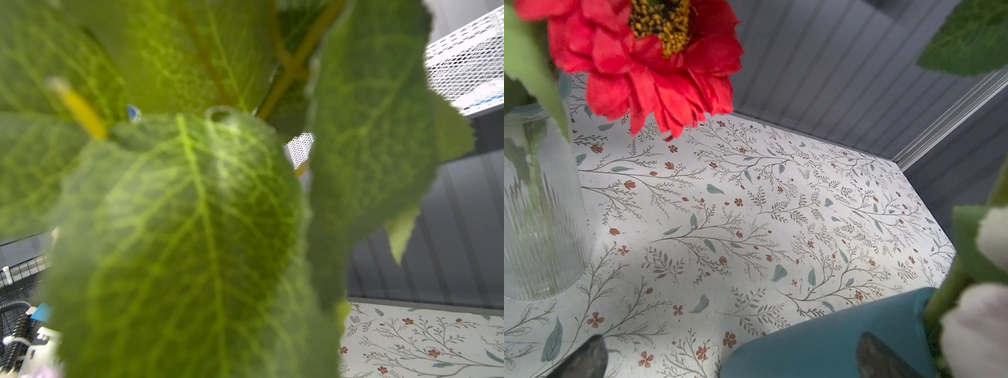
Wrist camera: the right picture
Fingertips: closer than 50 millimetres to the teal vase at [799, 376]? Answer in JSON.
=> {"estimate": false}
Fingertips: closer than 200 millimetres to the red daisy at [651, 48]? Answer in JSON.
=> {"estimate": true}
